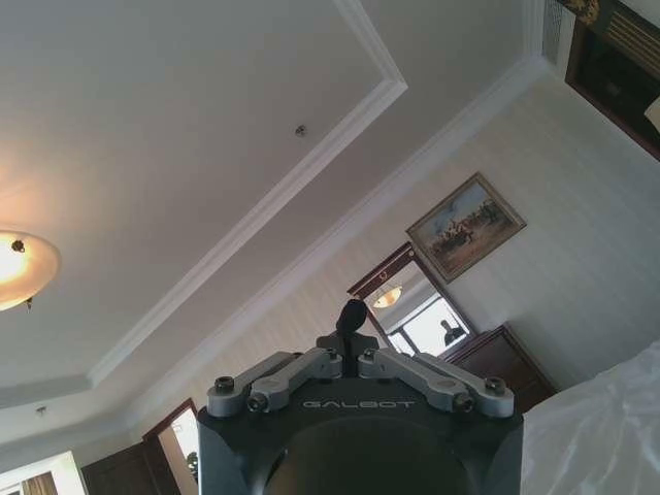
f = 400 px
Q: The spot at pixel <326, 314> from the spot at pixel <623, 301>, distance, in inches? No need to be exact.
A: Around 94 inches.
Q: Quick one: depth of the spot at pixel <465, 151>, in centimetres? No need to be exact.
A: Around 351 centimetres.
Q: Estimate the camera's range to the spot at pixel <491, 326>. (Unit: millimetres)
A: Around 3279 millimetres.
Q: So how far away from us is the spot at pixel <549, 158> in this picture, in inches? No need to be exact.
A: Around 126 inches.
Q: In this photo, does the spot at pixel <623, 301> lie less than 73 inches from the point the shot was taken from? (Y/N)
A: N.
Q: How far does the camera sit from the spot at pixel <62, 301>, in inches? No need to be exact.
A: Around 110 inches.
